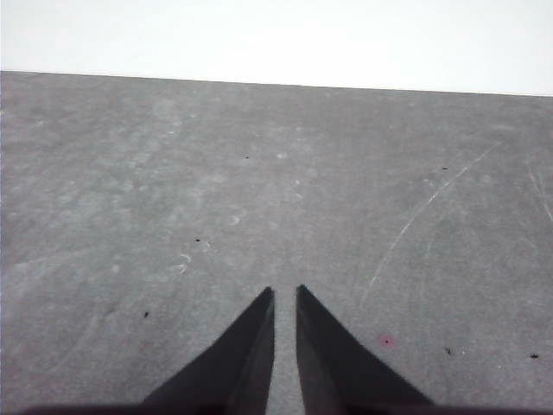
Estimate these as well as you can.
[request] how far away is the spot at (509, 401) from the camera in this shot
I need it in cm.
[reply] I'd estimate 22.0 centimetres.
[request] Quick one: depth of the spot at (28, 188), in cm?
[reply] 39.0 centimetres or so.
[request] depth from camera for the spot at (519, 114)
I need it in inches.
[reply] Approximately 23.7 inches.
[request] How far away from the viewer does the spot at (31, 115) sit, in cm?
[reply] About 54.8 centimetres.
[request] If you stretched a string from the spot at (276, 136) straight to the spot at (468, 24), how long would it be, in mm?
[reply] Looks like 371 millimetres.
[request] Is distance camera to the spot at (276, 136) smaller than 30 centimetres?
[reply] No
